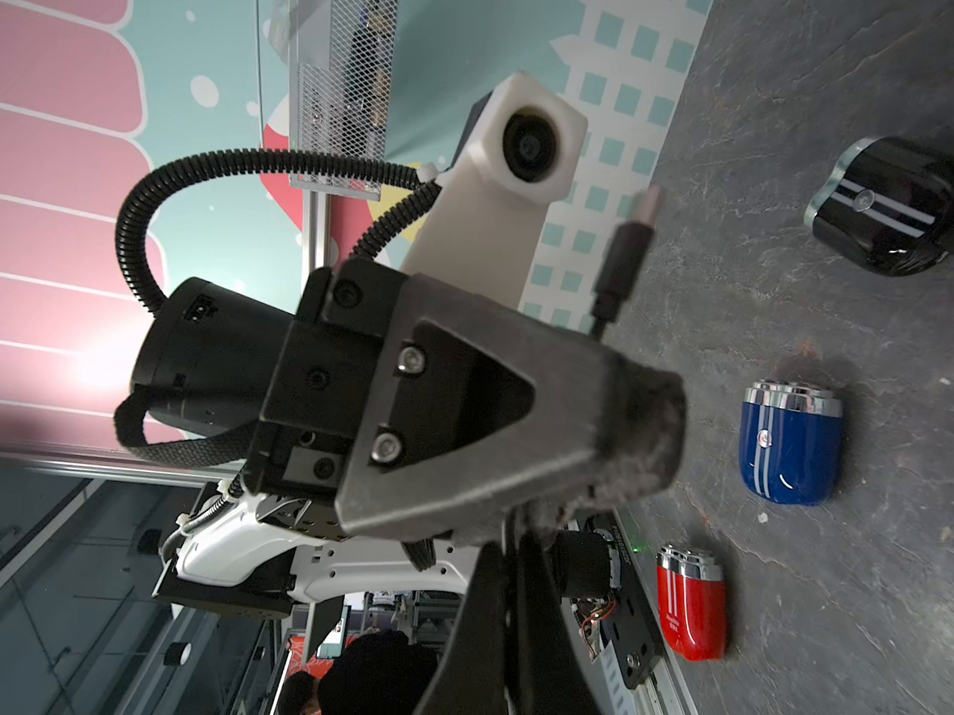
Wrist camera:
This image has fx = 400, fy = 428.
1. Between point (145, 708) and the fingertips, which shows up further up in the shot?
the fingertips
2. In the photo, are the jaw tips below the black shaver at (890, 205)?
yes
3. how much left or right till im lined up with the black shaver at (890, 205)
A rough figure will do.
8 in to the right
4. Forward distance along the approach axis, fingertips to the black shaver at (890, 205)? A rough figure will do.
6 in
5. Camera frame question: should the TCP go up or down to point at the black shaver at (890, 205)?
up
